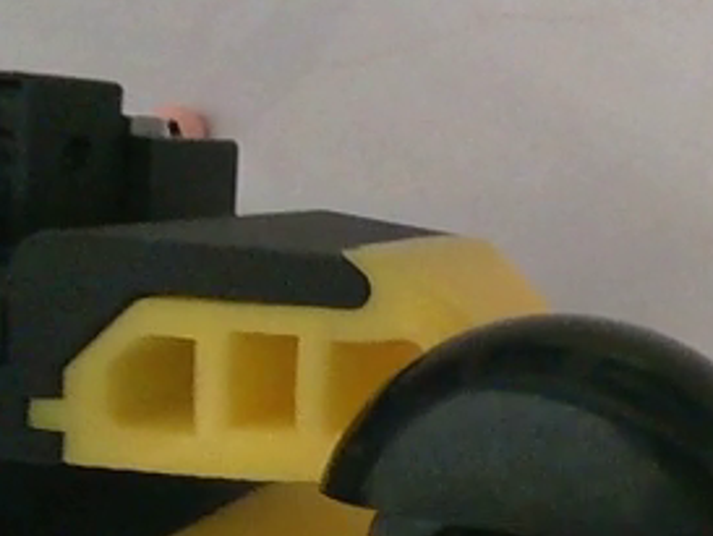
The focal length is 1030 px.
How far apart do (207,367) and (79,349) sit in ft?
0.045

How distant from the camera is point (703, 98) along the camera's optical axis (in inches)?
8.77

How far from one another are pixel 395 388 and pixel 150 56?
252 millimetres

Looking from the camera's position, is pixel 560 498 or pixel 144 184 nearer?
pixel 560 498

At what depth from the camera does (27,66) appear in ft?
1.171

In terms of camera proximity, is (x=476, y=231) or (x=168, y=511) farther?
(x=476, y=231)

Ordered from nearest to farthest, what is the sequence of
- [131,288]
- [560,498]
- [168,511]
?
1. [560,498]
2. [131,288]
3. [168,511]

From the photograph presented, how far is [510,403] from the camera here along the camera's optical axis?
0.085 meters

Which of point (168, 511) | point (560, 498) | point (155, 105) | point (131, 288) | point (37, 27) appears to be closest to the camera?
point (560, 498)

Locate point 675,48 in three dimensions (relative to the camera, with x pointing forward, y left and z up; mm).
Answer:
(226, -73, 50)

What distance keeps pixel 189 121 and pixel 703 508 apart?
0.249 meters

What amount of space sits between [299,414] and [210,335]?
1.2cm

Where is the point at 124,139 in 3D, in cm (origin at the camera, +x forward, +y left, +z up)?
(14.6, 3.1, 1.8)

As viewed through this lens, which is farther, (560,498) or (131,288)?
(131,288)

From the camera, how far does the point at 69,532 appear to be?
133 mm

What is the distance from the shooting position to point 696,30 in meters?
0.223

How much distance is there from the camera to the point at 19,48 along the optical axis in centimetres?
35.9

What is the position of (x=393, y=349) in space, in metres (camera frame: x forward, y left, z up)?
(0.102, -0.004, -0.008)

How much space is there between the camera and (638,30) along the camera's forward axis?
0.759 ft

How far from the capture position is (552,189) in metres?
0.246

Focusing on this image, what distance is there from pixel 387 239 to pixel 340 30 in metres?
0.184

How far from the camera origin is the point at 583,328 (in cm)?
8.8
